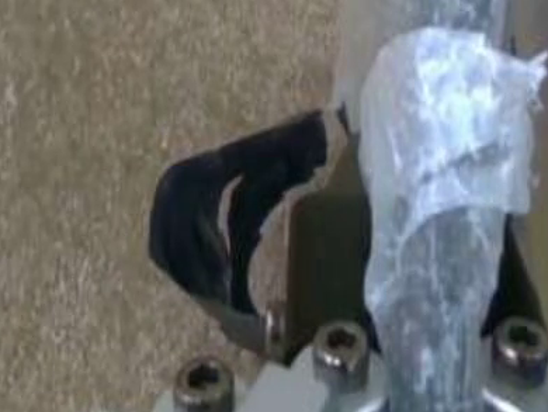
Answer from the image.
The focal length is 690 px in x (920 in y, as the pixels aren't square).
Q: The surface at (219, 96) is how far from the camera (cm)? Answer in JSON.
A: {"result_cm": 36.0}
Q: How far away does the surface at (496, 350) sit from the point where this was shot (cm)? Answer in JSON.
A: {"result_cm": 10.2}
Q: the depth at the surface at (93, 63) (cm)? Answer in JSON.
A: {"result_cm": 34.4}
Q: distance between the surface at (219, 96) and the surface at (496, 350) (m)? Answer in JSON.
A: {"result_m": 0.272}
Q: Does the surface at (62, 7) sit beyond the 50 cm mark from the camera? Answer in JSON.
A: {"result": false}
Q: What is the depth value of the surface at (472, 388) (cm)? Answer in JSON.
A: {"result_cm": 9.9}
